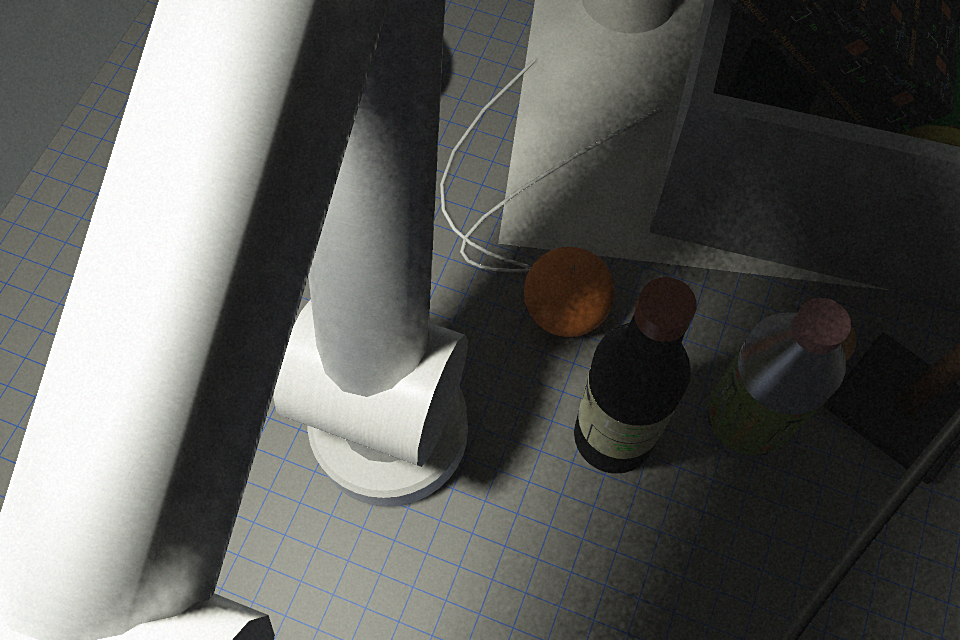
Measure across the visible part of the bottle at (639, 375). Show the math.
True size ≈ 5.8 cm
Edges: (595, 351), (681, 398)
Apparent size = sqrt((681 - 595)^2 + (398 - 351)^2) = 98 px
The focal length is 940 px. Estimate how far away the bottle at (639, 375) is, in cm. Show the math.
Depth = focal length * true size / apparent size = 940 * 5.8 / 98 = 55.6 cm
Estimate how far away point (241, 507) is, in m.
0.681
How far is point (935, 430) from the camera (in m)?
0.684
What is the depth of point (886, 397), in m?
0.695
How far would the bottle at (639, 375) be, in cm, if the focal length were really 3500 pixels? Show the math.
Depth = focal length * true size / apparent size = 3500 * 5.8 / 98 = 207.1 cm
